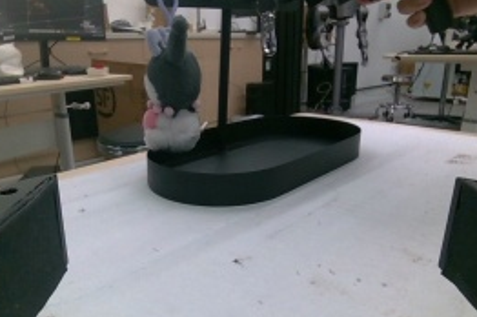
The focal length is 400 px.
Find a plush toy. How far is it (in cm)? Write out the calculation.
Pixel: (173, 75)
Edge pixels: (170, 150), (174, 17)
Apparent span = √((174 − 170)² + (150 − 17)²) = 133 px
True span ≈ 12.8 cm
Depth = focal length × true span ÷ apparent span = 400 × 12.8 ÷ 133 = 38.5 cm
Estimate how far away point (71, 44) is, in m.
2.35
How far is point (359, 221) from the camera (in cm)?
30.4
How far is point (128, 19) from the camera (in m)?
2.81
